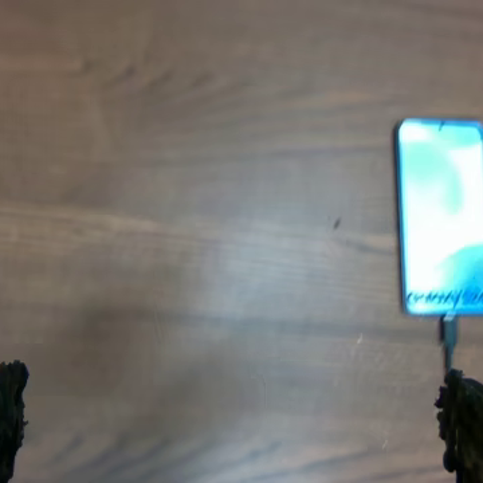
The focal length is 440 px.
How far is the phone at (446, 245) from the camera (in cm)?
35.9
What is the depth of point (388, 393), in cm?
33.5
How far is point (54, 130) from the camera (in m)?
0.336
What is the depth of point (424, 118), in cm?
36.8
